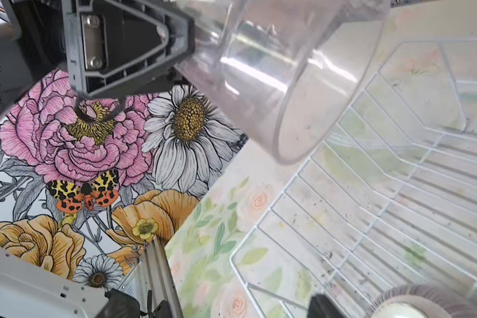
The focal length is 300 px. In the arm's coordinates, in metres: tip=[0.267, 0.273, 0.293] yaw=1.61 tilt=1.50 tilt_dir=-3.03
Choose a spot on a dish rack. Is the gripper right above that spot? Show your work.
Dish rack: at (476, 181)
Spot straight below the gripper: below the image
Error right in the image ~ 0.128 m
Error up in the image ~ 0.194 m
Image right, in the arm's axes = (cos(yaw), sin(yaw)) = (cos(1.61), sin(1.61)) = (-0.039, 0.999)
Image up, in the arm's axes = (-sin(yaw), cos(yaw)) = (-0.999, -0.039)
Move = error right * image right + error up * image up = 0.128 * (-0.039, 0.999) + 0.194 * (-0.999, -0.039) = (-0.199, 0.120) m
New position = tip + move = (0.267, 0.273) + (-0.199, 0.120) = (0.068, 0.393) m
Length of the move = sqrt((-0.199)**2 + 0.120**2) = 0.232 m
Lined up (within 0.02 m)? 0.232 >= 0.02, so no
